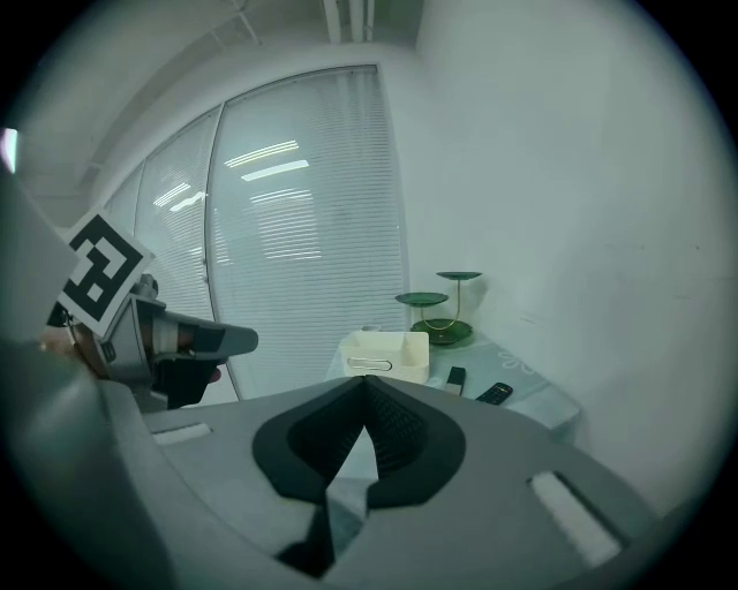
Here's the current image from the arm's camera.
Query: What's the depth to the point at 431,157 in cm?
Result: 68.7
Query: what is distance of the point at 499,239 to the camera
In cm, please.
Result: 50.4
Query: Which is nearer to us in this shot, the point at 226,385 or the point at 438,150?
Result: point at 438,150
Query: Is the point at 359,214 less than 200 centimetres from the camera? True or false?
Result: true
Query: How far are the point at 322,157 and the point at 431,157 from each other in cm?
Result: 53.6
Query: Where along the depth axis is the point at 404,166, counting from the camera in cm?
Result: 69.9
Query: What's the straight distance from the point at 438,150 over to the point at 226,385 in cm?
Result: 187.4
